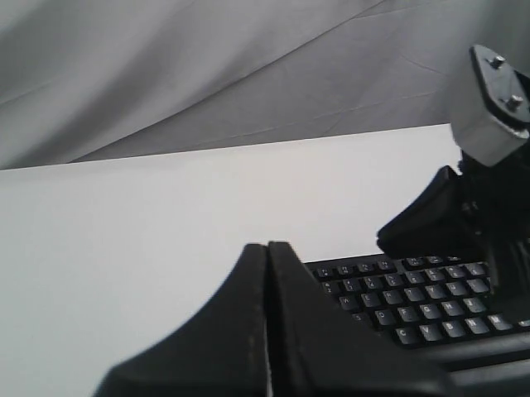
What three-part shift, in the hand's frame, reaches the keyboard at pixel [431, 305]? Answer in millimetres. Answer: right: 136 millimetres, then down: 144 millimetres, then forward: 180 millimetres
